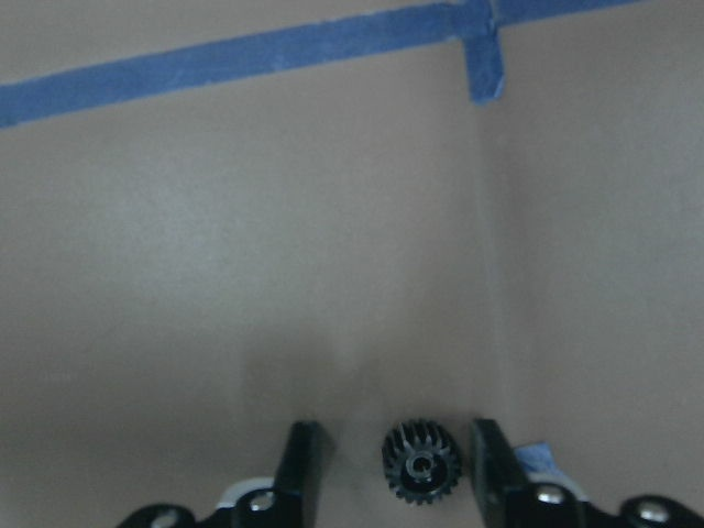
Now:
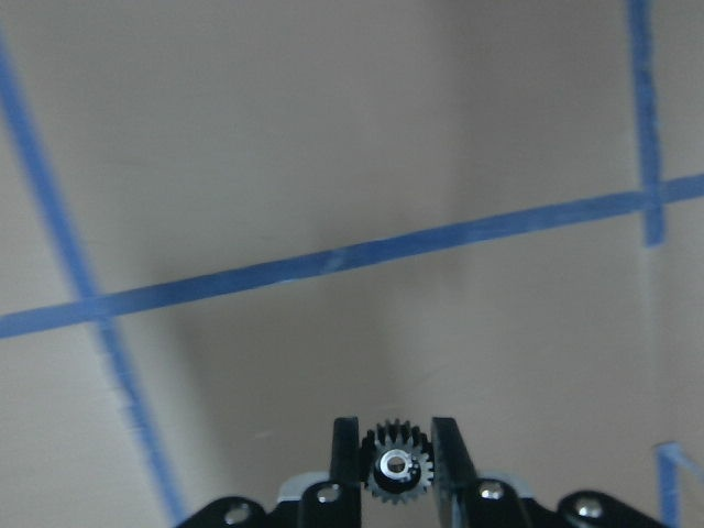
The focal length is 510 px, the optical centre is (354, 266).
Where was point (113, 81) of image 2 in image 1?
out of view
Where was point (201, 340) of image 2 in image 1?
out of view
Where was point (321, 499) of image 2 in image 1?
on the gripper
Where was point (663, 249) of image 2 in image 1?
[507, 106]
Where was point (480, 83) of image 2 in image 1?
out of view
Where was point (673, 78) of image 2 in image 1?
out of view
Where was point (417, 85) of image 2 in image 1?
out of view
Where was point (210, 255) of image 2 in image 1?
out of view
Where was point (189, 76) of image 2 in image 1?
out of view
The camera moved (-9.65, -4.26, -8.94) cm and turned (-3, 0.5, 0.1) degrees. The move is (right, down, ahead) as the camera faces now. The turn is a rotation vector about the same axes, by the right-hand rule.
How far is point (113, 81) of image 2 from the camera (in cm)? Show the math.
In image 1: out of view, so can't triangulate
Estimated depth: about 19.4 cm
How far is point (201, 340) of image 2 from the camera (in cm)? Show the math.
In image 1: out of view, so can't triangulate
Estimated depth: about 22.2 cm
